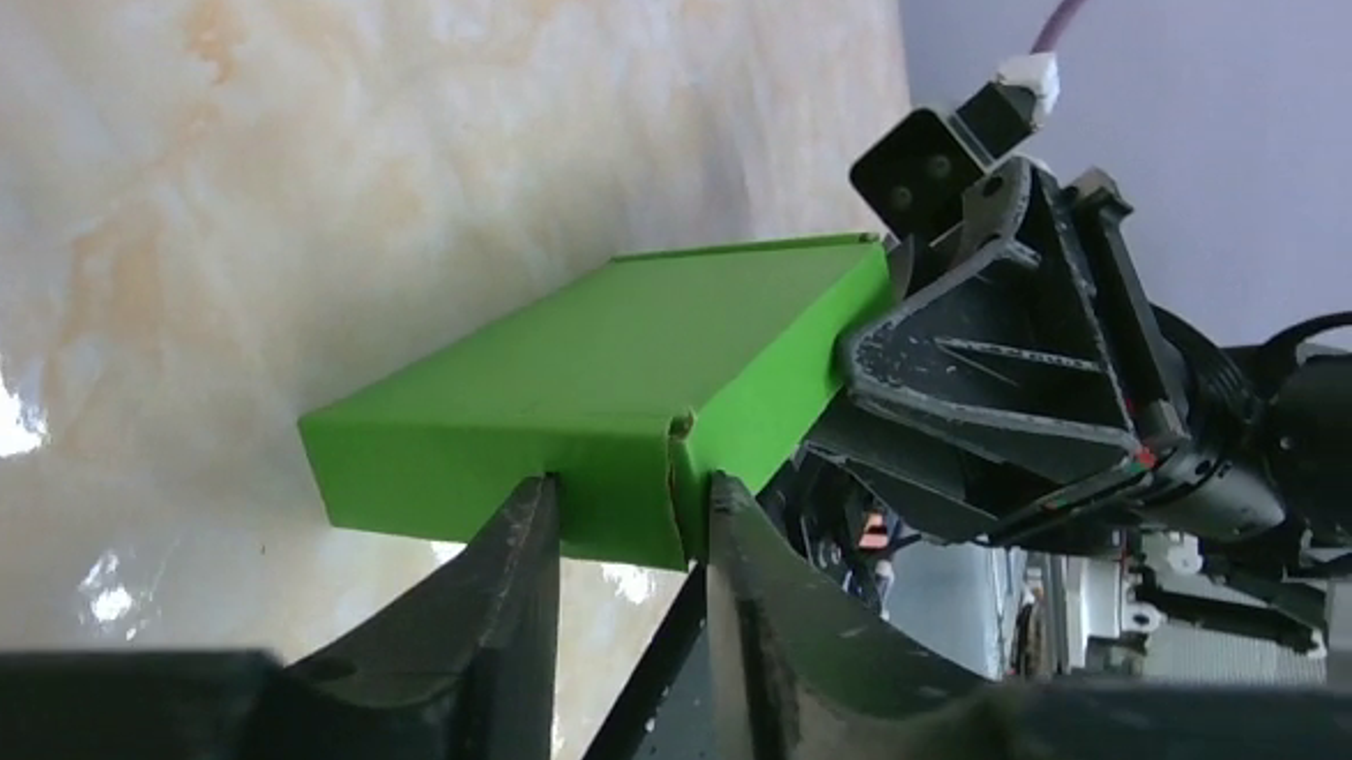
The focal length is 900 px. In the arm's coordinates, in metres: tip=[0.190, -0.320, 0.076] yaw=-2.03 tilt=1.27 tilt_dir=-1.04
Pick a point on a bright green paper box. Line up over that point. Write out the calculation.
Bright green paper box: at (669, 369)
Where the gripper would land: (346, 486)
Offset right in the picture ≈ 0.015 m
Offset up in the picture ≈ 0.022 m
Picture right, in the arm's axes = (cos(yaw), sin(yaw)) = (cos(-2.03), sin(-2.03)) = (-0.443, -0.896)
Picture up, in the arm's axes = (-sin(yaw), cos(yaw)) = (0.896, -0.443)
Move = offset right · picture right + offset up · picture up = 0.015 · (-0.443, -0.896) + 0.022 · (0.896, -0.443) = (0.013, -0.023) m
Target = tip + move = (0.190, -0.320) + (0.013, -0.023) = (0.203, -0.343) m
Length of the move = √(0.013² + (-0.023)²) = 0.026 m
Lined up already (within 0.02 m)? 0.026 ≥ 0.02, so no
